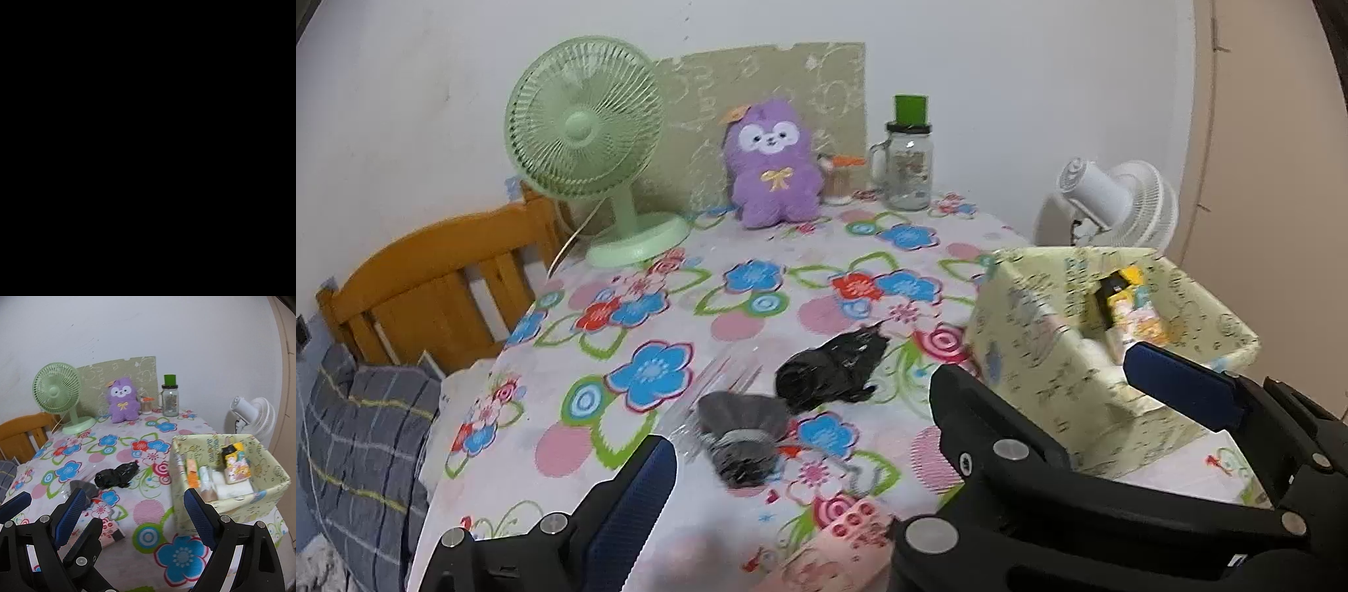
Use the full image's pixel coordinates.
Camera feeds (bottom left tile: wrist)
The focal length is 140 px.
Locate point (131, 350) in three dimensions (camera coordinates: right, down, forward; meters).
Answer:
(-0.067, -0.458, 0.572)

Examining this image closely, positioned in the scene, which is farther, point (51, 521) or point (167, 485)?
point (167, 485)

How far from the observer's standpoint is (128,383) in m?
0.61

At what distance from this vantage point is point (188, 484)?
6.35 inches

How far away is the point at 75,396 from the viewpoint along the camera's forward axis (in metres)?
0.47

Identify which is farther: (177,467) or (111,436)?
(111,436)

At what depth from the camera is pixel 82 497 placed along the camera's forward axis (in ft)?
0.33

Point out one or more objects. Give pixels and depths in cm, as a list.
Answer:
- wooden headboard (15, 437): 63.9 cm
- pink packet (111, 532): 19.2 cm
- green desk fan (58, 394): 42.0 cm
- white fan (252, 416): 60.4 cm
- cream fabric basket (183, 478): 17.0 cm
- black crumpled bag (115, 475): 27.5 cm

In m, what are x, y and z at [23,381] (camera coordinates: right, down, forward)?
(-0.713, -0.388, 0.515)

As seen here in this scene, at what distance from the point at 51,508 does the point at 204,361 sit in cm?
88.3

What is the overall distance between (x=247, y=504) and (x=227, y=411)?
814 millimetres

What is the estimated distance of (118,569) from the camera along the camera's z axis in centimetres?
14.2

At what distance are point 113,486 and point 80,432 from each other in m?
0.38

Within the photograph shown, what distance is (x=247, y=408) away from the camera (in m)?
0.59

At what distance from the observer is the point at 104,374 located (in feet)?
2.02

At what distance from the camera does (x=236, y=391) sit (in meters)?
0.72

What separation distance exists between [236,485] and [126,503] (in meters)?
0.22

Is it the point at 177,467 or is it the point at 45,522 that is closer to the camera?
the point at 45,522
